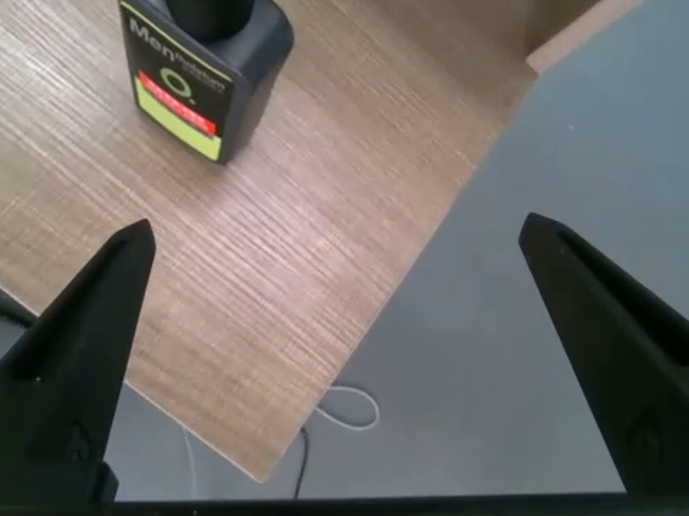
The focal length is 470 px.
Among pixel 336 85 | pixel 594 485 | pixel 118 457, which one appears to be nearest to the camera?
pixel 336 85

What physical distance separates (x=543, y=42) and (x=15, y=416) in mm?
395

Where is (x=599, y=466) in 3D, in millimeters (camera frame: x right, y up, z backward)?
(619, -512, -1203)

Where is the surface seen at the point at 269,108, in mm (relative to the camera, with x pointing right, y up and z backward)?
(-46, 92, -282)

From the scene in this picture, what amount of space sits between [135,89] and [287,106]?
91 millimetres

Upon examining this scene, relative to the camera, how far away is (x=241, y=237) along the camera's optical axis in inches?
10.57

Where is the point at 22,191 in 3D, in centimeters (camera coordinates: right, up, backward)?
(-17.0, 3.5, -23.0)

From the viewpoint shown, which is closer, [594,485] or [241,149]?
[241,149]

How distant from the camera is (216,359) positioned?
0.26 metres

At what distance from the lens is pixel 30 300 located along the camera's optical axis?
8.80 inches

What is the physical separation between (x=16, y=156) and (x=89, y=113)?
0.147ft

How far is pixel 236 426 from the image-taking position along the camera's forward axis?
255 millimetres

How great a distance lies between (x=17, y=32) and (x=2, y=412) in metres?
0.26

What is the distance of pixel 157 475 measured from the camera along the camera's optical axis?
2.764ft

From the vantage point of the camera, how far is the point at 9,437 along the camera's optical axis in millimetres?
62

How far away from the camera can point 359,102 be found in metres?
0.30

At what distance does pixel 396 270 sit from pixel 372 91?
11.9 cm

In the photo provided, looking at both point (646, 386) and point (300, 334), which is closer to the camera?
point (646, 386)

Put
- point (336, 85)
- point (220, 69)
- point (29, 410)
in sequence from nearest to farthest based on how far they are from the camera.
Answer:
point (29, 410) < point (220, 69) < point (336, 85)

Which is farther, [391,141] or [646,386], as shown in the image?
[391,141]

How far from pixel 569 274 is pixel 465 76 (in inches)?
10.63

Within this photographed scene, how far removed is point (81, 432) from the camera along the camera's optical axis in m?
0.08

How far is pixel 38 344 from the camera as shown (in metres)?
0.08
